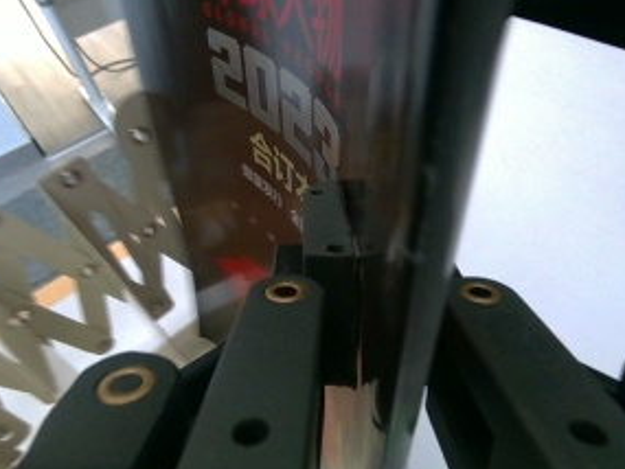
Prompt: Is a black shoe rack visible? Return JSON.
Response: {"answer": false}

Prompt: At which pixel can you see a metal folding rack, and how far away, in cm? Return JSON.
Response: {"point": [1, 261], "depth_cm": 22.9}

